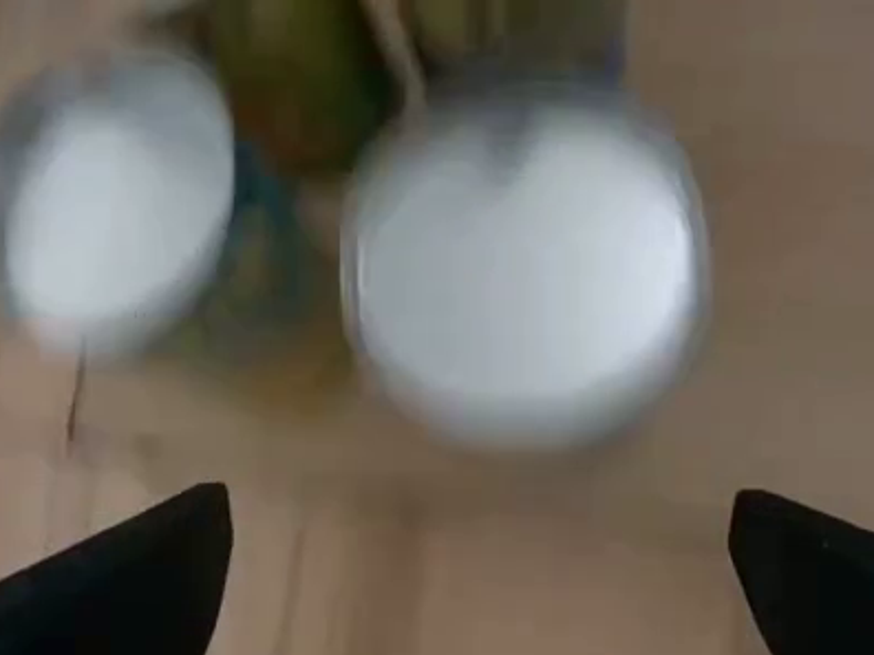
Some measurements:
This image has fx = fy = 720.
wrist cam: the can at (524, 234) above or below the jaws' center line, how far
Report lengths in cm. Roughly is fine.
up: 4
Is the can at (524, 234) still farther away than 7 centimeters along the line the tool tip is pointing?
no
